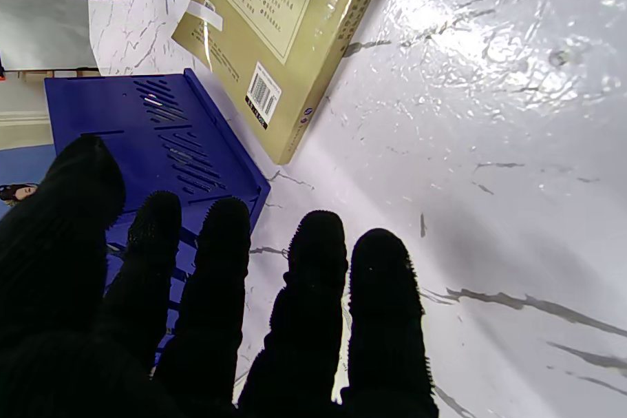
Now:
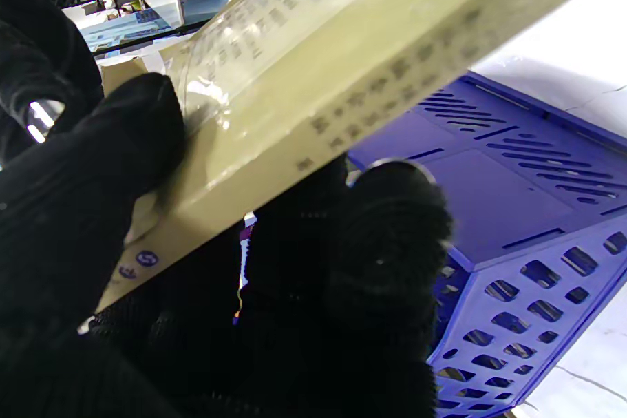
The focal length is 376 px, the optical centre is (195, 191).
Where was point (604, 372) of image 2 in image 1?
hidden
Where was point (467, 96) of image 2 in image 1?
[180, 92]
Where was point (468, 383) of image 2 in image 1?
hidden
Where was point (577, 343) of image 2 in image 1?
hidden
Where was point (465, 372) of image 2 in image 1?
hidden
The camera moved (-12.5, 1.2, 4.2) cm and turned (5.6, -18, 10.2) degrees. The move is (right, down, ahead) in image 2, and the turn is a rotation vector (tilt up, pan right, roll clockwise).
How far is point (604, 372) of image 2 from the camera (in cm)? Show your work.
In image 1: hidden, so can't triangulate
Depth by eye ~ 24.8 cm
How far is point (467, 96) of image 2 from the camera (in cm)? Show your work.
In image 1: (180, 92)
Lens distortion: small
Corrected for the turn = (180, 92) rotated by (-5.6, 18, -10.2) degrees = (285, 122)
Shift in x = 285 - 467 = -182 px
Pixels from centre = 285 - 195 = 90 px
Depth = (focal length * move right - pixels from centre * move ahead) / shift = (376 * (-12.5) - 90 * 4.2) / (-182) = (-4700 - 378) / (-182) = -5078 / (-182) = 27.9 cm
